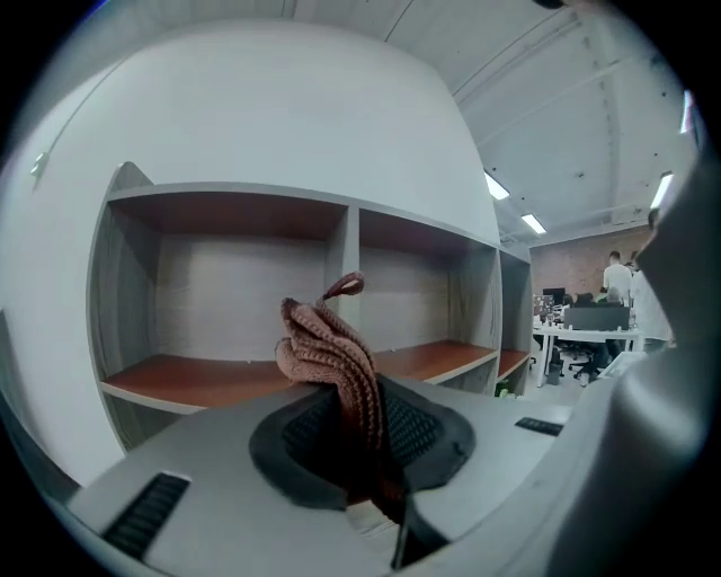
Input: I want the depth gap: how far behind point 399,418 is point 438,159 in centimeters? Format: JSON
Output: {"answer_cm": 38.0}
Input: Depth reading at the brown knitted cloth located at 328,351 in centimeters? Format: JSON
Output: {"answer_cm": 9.3}
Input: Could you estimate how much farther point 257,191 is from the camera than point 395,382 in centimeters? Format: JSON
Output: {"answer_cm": 5.0}
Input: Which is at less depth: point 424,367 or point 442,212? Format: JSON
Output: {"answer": "point 424,367"}
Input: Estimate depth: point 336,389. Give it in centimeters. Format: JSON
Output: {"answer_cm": 9.2}
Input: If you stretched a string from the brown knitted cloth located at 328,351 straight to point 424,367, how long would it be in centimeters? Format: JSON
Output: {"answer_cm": 20.6}
